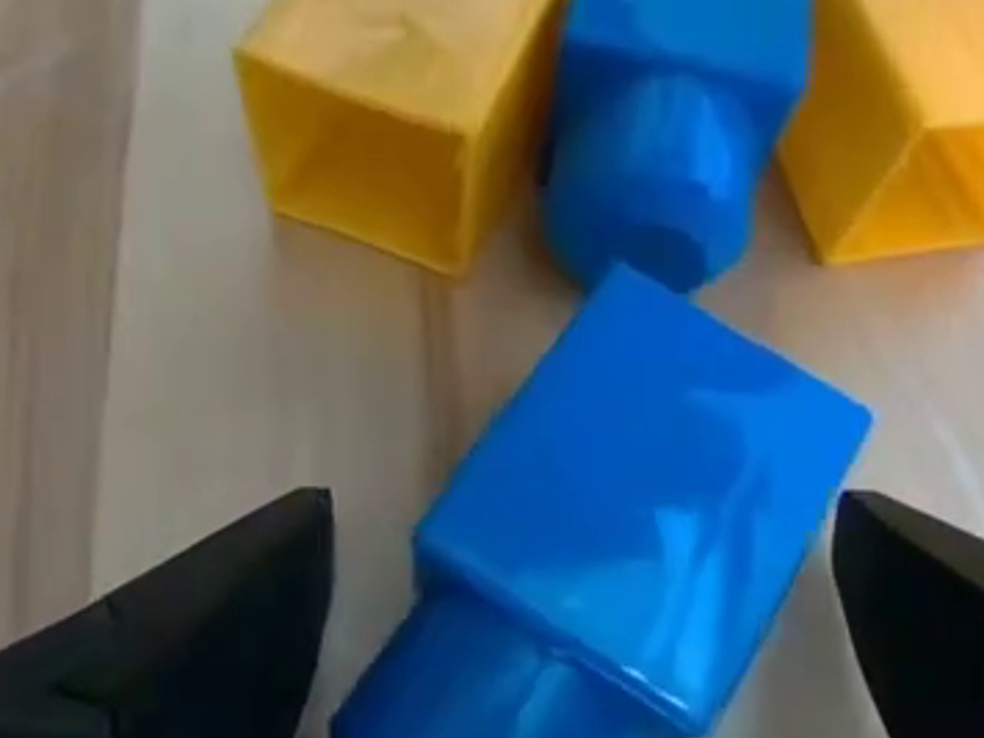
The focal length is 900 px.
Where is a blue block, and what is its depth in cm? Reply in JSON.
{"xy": [620, 526], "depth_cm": 7.7}
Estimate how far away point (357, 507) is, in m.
0.107
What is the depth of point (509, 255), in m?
0.125
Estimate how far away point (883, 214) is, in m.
0.121
